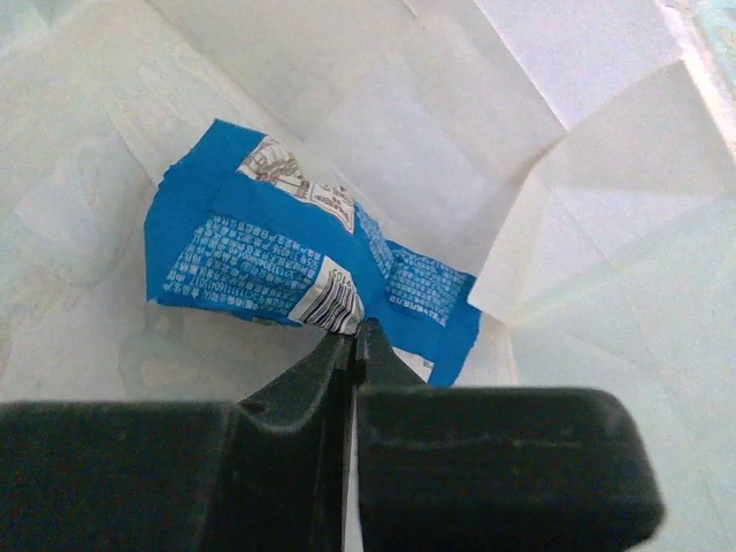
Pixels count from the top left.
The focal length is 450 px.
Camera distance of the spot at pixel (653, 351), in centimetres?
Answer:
around 28.7 cm
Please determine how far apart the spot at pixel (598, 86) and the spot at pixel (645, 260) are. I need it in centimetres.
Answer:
around 12.7 cm
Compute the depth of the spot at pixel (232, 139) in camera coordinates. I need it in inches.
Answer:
around 4.9 in
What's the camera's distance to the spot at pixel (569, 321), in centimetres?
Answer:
around 25.1 cm
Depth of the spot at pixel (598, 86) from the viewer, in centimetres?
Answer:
around 31.7 cm
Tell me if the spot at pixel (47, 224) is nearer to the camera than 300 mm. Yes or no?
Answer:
yes
